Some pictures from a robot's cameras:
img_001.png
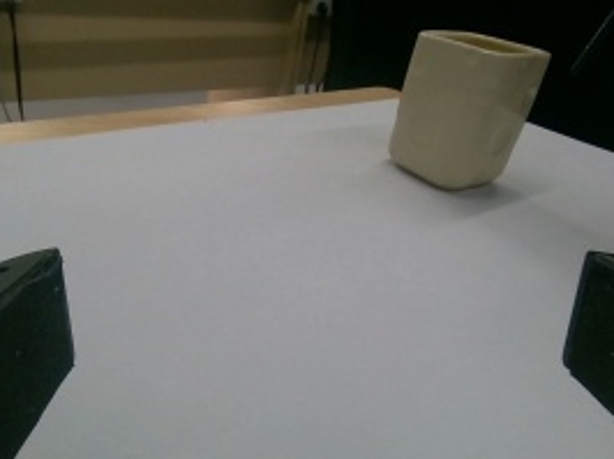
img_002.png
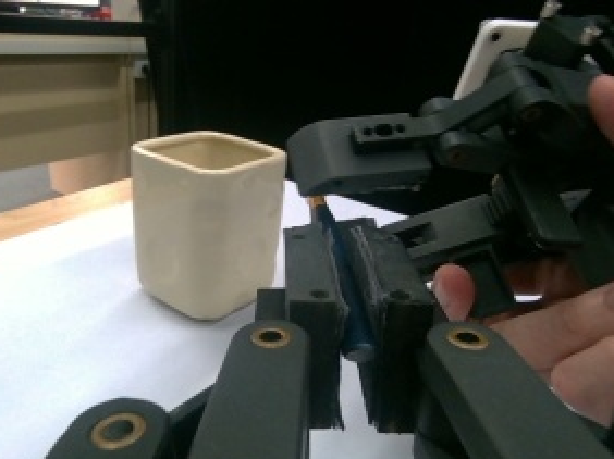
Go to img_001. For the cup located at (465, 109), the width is ten centimetres.
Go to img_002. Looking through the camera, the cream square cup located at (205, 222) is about twenty-eight centimetres away.
